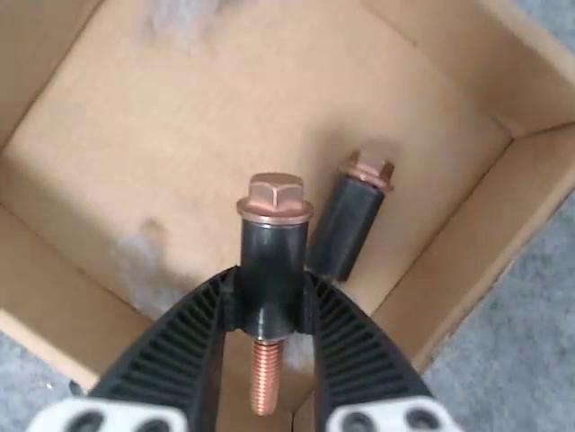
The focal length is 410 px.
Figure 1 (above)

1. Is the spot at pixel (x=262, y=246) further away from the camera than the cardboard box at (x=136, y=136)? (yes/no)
No.
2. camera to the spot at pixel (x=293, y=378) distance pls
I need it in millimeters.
Around 185 mm.
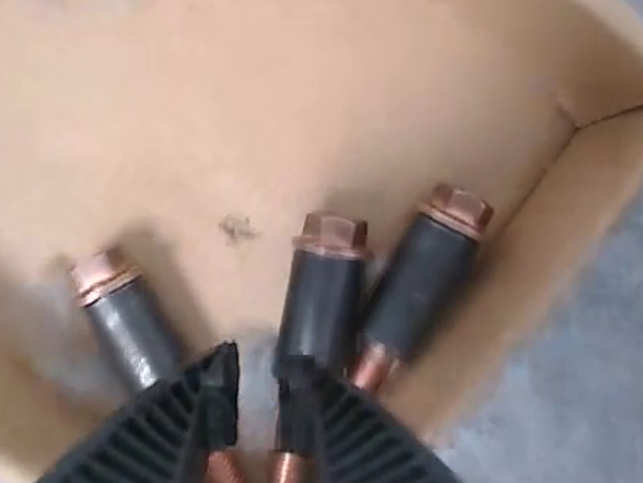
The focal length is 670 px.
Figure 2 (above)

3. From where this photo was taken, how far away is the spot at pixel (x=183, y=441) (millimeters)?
Around 102 mm.
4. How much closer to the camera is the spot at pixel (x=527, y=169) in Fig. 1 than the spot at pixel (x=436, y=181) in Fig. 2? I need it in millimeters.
36 mm.
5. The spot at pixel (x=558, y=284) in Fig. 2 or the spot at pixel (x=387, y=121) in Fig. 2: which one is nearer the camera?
The spot at pixel (x=558, y=284) in Fig. 2.
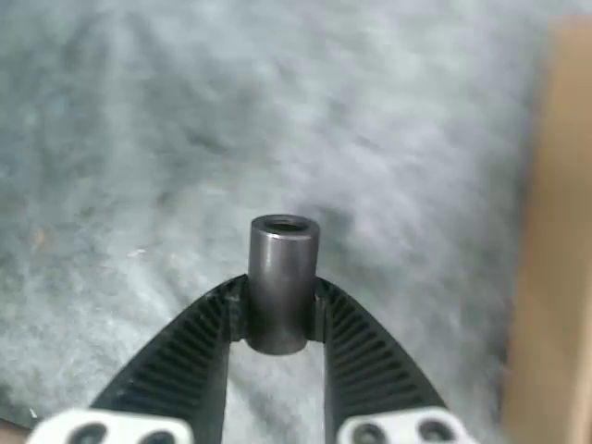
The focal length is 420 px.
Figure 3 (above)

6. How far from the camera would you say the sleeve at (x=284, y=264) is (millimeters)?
Around 113 mm.
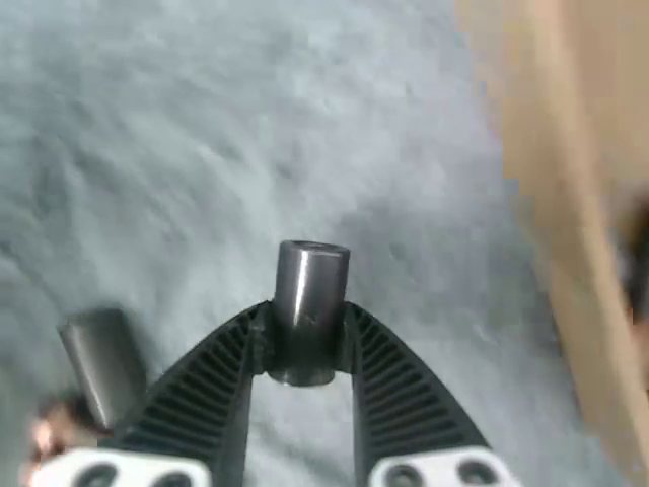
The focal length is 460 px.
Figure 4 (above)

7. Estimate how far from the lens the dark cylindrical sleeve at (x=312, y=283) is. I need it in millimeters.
Around 120 mm.
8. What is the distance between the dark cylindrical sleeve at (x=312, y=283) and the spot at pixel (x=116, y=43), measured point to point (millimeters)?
Around 112 mm.
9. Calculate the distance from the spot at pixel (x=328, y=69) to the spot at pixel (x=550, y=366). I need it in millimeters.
Around 130 mm.
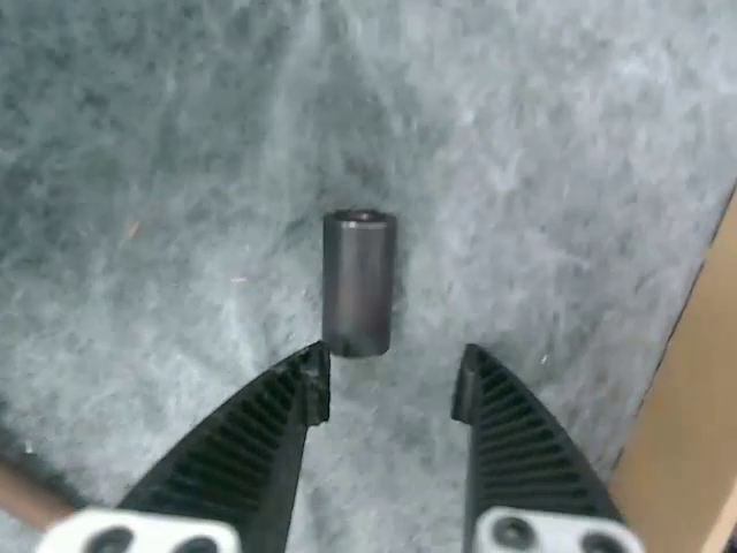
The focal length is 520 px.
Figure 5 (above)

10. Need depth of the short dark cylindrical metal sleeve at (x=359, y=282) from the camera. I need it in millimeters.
Around 135 mm.
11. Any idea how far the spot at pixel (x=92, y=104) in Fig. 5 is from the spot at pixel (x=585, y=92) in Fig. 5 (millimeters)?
Around 129 mm.
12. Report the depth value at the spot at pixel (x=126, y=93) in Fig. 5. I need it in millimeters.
Around 127 mm.
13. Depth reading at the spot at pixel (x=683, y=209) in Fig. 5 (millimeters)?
Around 159 mm.
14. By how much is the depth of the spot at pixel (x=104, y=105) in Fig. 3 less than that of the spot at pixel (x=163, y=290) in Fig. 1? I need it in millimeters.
37 mm.
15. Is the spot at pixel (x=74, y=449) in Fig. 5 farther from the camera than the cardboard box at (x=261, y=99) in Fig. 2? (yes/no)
No.
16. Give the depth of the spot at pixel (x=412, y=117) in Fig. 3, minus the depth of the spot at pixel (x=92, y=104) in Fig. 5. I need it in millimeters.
24 mm.
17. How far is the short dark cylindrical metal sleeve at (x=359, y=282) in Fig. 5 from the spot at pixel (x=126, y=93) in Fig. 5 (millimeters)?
Around 73 mm.
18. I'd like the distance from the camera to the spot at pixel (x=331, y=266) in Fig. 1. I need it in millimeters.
Around 166 mm.
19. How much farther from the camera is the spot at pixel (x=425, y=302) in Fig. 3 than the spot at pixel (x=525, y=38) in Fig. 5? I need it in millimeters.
24 mm.
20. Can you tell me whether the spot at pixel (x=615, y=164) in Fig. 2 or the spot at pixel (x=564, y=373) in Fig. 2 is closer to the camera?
The spot at pixel (x=615, y=164) in Fig. 2.
